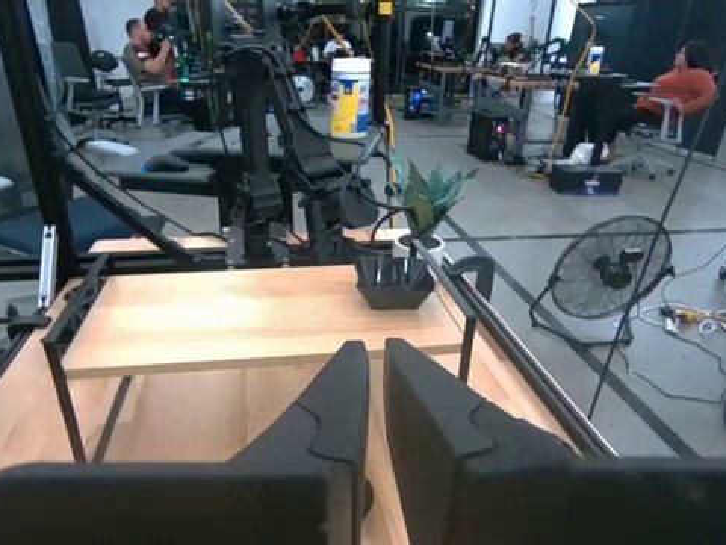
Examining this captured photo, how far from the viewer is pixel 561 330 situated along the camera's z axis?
2326 millimetres

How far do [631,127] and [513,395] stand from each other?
4380mm

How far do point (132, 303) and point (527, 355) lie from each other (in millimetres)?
524

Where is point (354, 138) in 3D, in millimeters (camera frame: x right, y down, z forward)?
(-26, -375, 1384)

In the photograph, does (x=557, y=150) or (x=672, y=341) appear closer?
(x=672, y=341)

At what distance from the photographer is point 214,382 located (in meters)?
0.66

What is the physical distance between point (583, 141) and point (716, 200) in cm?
114.4

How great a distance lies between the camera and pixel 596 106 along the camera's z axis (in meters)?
4.14

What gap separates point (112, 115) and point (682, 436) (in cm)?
482.1

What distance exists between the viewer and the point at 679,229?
11.629ft

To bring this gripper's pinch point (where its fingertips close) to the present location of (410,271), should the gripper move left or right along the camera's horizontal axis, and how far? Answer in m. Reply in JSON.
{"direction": "right", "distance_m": 0.051}

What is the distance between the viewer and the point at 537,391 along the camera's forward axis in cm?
65.2

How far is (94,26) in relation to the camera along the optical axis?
456.4 cm

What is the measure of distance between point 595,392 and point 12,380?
186.8 cm

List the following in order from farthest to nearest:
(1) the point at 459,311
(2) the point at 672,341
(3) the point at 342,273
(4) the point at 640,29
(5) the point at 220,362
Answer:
(4) the point at 640,29, (2) the point at 672,341, (3) the point at 342,273, (1) the point at 459,311, (5) the point at 220,362

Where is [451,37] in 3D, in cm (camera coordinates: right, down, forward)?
(89.4, -239.9, 507.7)

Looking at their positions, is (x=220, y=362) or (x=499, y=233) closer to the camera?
(x=220, y=362)

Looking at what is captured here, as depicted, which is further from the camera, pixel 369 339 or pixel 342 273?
pixel 342 273

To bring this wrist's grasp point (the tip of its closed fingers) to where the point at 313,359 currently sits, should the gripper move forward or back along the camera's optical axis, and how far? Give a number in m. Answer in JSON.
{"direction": "forward", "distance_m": 0.373}

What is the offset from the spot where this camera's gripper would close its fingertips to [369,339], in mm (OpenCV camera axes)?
(3, 50, 398)

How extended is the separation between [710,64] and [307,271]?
472.9cm

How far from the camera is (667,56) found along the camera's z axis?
419.8cm

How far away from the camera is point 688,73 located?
3964 mm

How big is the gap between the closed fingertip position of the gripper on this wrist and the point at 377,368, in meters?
0.42

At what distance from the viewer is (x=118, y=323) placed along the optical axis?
0.51 meters

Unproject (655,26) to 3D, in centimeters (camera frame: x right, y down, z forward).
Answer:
(236.5, -199.2, 412.5)

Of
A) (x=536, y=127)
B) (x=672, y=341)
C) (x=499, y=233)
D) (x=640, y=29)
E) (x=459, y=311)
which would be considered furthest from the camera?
(x=536, y=127)
